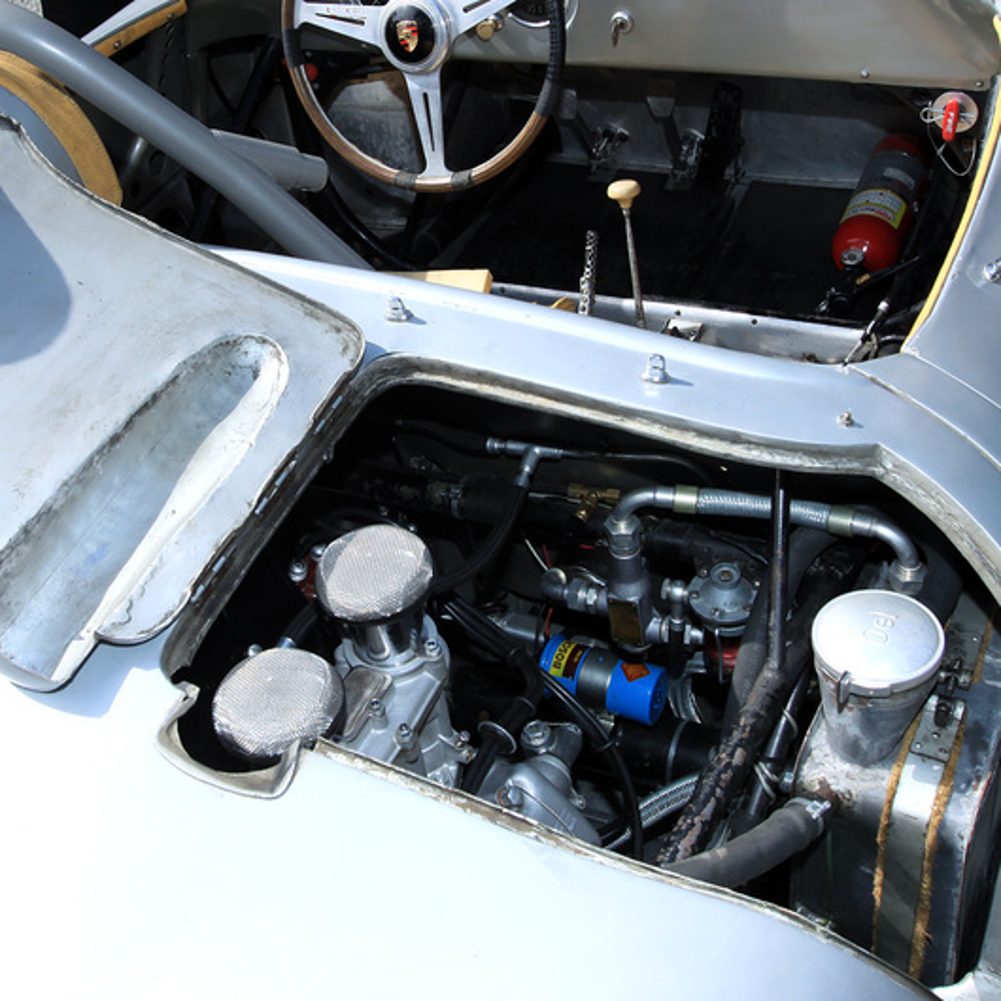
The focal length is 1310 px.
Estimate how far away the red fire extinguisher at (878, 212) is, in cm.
247.9
